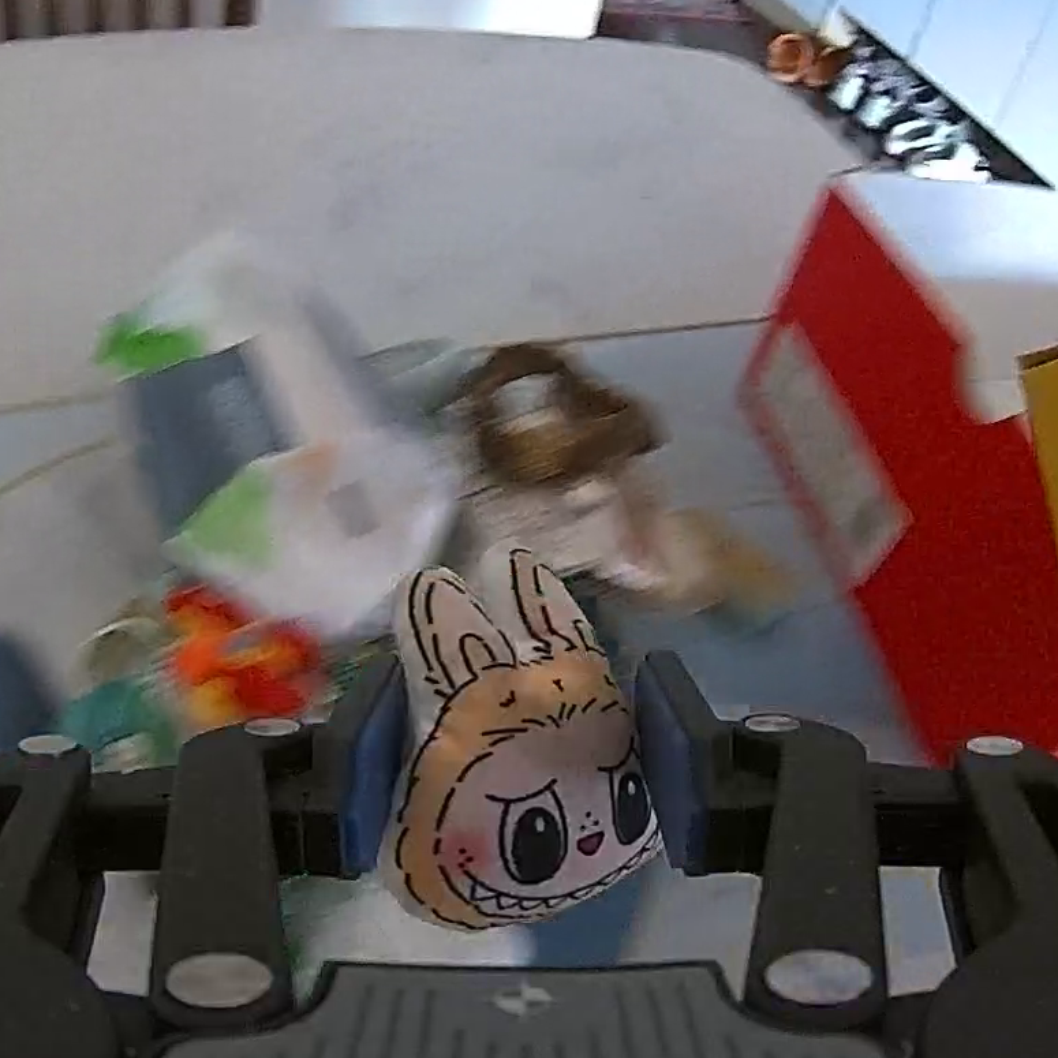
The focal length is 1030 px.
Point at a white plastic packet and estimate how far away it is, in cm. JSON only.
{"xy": [299, 494], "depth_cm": 26.8}
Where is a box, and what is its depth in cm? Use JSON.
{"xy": [883, 396], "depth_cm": 34.6}
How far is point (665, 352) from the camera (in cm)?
44.0
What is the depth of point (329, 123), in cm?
51.7
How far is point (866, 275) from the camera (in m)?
0.35
